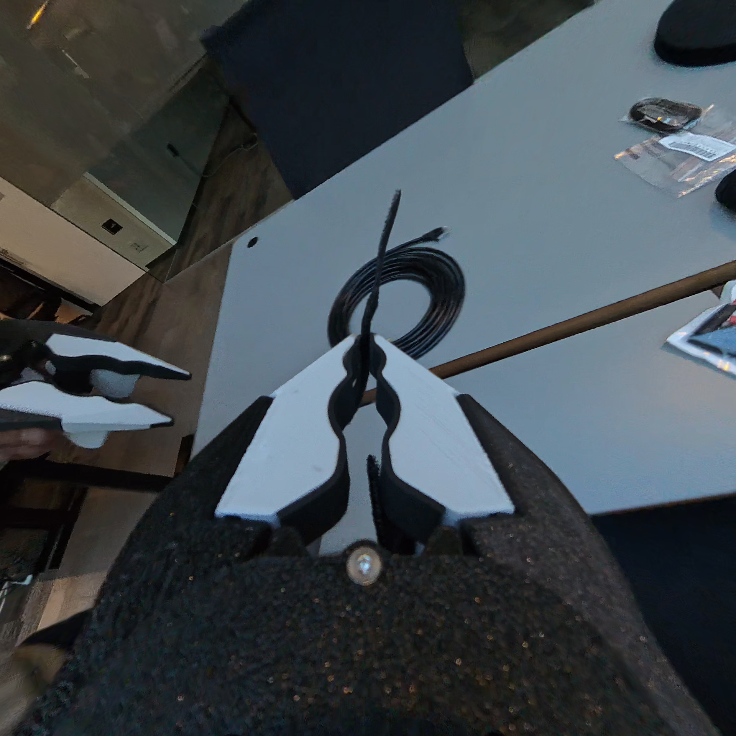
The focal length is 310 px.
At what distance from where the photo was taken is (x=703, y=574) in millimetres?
221

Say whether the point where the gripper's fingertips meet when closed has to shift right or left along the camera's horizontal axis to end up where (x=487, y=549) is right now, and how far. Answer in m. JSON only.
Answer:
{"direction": "right", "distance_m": 0.023}

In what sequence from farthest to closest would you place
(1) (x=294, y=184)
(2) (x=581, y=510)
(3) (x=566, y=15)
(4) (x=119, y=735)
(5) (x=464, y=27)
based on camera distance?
1. (5) (x=464, y=27)
2. (3) (x=566, y=15)
3. (1) (x=294, y=184)
4. (2) (x=581, y=510)
5. (4) (x=119, y=735)

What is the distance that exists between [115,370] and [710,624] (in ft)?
1.638

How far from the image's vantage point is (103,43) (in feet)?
5.747

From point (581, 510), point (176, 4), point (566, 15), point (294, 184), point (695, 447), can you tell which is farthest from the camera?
point (566, 15)

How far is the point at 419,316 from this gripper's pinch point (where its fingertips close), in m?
0.306

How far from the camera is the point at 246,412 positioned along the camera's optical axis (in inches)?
3.50

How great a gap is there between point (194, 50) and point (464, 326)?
255.5 cm

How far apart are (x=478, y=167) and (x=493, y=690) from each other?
63.6 centimetres

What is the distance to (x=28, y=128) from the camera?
2.027m

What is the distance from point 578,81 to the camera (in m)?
0.496

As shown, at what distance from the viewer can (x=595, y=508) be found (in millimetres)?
262

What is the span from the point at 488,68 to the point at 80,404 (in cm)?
292.1

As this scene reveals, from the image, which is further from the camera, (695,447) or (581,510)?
(695,447)

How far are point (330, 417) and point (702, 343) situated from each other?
358 millimetres

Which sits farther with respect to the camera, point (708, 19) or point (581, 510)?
point (708, 19)

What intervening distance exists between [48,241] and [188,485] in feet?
15.693

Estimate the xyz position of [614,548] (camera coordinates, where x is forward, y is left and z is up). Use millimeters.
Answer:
(248, -198, -145)

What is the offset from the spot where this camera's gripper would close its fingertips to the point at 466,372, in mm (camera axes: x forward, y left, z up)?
(219, -119, -20)

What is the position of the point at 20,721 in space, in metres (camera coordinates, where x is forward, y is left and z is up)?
(0.287, 0.324, -0.329)

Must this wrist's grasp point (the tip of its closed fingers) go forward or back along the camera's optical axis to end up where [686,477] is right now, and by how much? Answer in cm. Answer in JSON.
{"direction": "forward", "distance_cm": 9.2}

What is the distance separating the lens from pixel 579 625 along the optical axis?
4.5 cm

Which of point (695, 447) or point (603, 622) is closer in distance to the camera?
point (603, 622)

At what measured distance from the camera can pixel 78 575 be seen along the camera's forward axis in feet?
5.861

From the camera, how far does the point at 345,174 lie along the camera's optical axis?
28.72 inches

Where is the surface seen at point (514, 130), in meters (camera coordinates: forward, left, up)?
(0.517, -0.245, 0.397)
